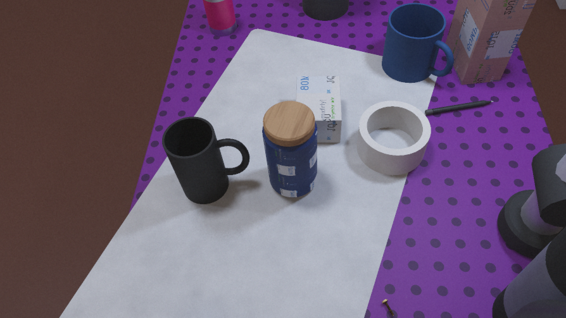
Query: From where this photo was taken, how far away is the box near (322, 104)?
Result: 0.652 m
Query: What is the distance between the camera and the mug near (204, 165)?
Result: 0.561 m
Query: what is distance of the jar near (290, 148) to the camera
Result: 0.533 m
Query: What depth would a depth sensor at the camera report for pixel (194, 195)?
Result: 0.612 m
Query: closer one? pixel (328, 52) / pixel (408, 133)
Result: pixel (408, 133)
